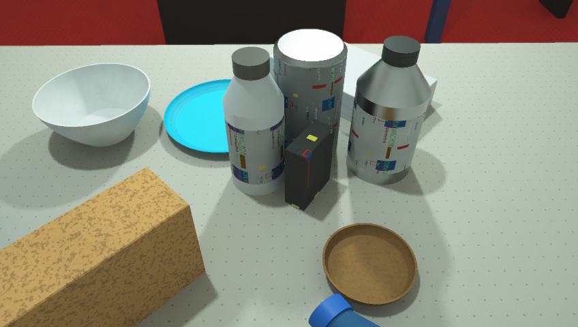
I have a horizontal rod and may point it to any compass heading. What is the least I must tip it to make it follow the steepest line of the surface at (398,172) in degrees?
89°
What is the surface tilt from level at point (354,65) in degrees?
0°
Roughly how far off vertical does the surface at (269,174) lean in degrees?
0°
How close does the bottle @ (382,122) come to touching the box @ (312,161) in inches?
1.0 inches
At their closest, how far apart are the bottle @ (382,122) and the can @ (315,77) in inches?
0.5 inches
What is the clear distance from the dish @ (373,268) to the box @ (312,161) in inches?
1.6 inches
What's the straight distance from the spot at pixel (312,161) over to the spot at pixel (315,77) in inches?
2.8 inches
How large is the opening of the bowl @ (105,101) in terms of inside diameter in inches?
4.4 inches
